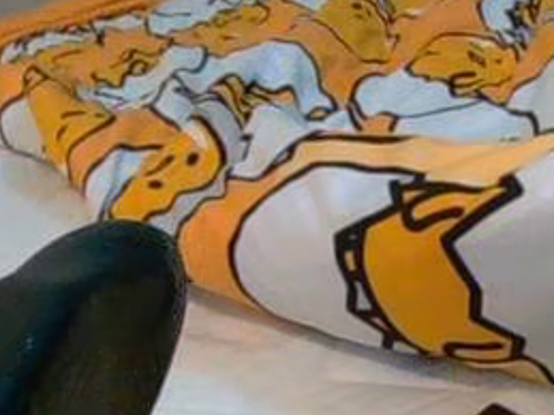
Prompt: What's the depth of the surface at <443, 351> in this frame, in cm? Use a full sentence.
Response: In this image, the depth of the surface at <443, 351> is roughly 41.1 centimeters.

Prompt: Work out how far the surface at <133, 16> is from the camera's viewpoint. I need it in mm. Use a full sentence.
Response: The surface at <133, 16> has a depth from the camera of 1159 millimeters.

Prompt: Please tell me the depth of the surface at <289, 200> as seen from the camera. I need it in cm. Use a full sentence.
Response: The surface at <289, 200> sits 45.4 centimeters from the camera.

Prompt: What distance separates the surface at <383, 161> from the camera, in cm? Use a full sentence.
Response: In this image, the depth of the surface at <383, 161> is roughly 43.5 centimeters.

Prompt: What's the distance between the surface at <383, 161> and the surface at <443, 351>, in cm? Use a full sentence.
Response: The vector from the surface at <383, 161> to the surface at <443, 351> has a length of 9.8 centimeters.

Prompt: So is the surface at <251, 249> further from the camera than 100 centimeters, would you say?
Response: no

